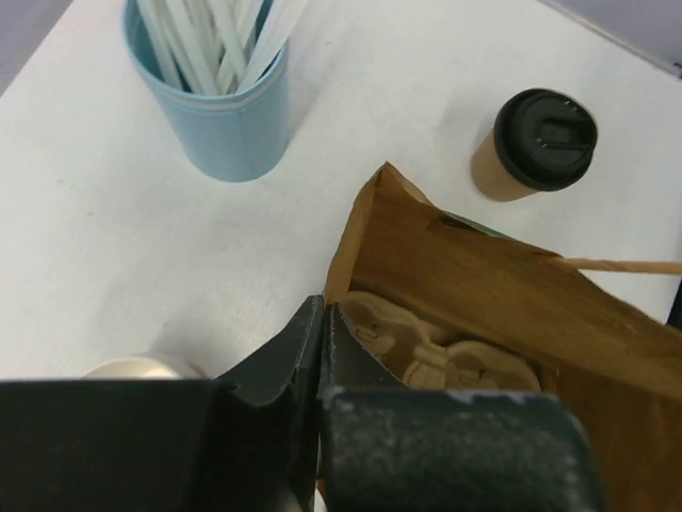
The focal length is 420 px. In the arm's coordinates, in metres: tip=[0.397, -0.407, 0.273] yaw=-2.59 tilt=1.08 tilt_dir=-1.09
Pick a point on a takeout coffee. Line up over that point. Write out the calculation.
Takeout coffee: at (538, 148)
Spot straight below the gripper: (304, 328)
Gap right in the image ≈ 0.182 m
Gap up in the image ≈ 0.142 m
Image right, in the arm's axes = (cos(yaw), sin(yaw)) = (cos(-2.59), sin(-2.59)) = (-0.852, -0.524)
Image up, in the arm's axes = (-sin(yaw), cos(yaw)) = (0.524, -0.852)
Move = gap right * image right + gap up * image up = 0.182 * (-0.852, -0.524) + 0.142 * (0.524, -0.852) = (-0.081, -0.216) m
Target = tip + move = (0.397, -0.407) + (-0.081, -0.216) = (0.316, -0.623) m
Length of the move = sqrt((-0.081)^2 + (-0.216)^2) = 0.231 m
Lined up before moving (within 0.02 m)? 0.231 >= 0.02, so no
